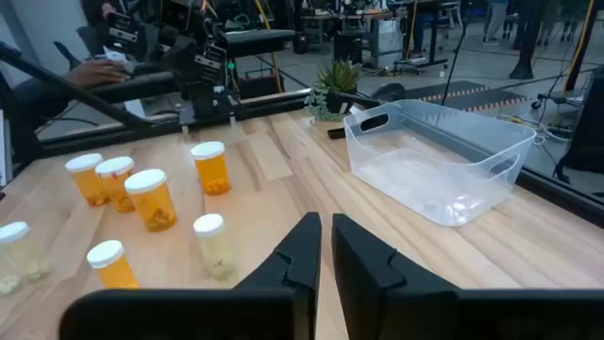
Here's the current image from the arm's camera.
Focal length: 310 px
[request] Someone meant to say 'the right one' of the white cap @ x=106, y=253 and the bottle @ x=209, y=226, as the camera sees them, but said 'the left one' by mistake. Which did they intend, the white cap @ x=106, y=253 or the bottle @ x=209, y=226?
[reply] The bottle
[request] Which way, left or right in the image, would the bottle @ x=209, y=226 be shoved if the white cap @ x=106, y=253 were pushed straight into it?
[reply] Right
